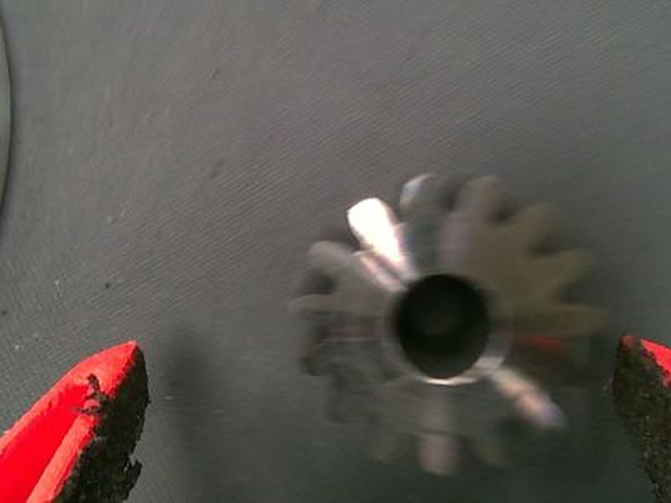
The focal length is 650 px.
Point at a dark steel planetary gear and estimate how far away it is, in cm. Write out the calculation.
Position in the image: (425, 318)
Opposite edges: (333, 392), (559, 252)
Apparent size = sqrt((559 - 333)**2 + (392 - 252)**2) = 266 px
Physical size ~ 3.9 cm
Depth = focal length * physical size / apparent size = 650 * 3.9 / 266 = 9.5 cm
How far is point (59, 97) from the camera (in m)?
0.113
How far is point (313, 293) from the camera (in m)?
0.099
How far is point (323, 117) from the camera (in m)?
0.111
